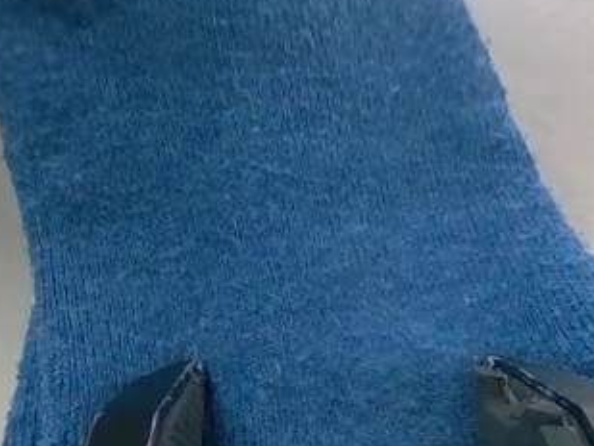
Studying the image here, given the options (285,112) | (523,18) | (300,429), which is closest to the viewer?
(300,429)

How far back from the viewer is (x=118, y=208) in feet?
0.37

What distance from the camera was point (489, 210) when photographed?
0.11m

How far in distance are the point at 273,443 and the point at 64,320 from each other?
0.03 m

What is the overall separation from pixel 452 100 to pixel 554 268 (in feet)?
0.11

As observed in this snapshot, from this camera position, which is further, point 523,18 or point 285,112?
point 523,18

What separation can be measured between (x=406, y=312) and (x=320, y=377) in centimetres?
1.5

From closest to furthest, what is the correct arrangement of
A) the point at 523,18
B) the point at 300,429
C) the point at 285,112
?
1. the point at 300,429
2. the point at 285,112
3. the point at 523,18

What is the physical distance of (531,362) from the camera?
97mm

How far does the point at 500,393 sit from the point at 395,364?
0.02 meters

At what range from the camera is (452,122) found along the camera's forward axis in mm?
121

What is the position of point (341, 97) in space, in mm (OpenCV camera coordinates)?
(7, -20, 123)

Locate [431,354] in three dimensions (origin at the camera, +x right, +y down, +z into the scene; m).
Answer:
(0.018, 0.017, 0.099)

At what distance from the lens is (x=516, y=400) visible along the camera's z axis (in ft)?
0.27

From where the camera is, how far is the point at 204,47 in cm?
12.6

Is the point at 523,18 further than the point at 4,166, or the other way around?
the point at 523,18

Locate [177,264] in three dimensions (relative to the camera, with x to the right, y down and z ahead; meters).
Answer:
(-0.017, 0.006, 0.107)

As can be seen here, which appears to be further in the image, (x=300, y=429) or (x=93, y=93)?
(x=93, y=93)

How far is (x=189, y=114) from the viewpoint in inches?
4.74

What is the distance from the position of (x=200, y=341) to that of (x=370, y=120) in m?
0.04

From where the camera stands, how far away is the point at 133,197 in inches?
4.45

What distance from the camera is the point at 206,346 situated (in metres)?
0.10
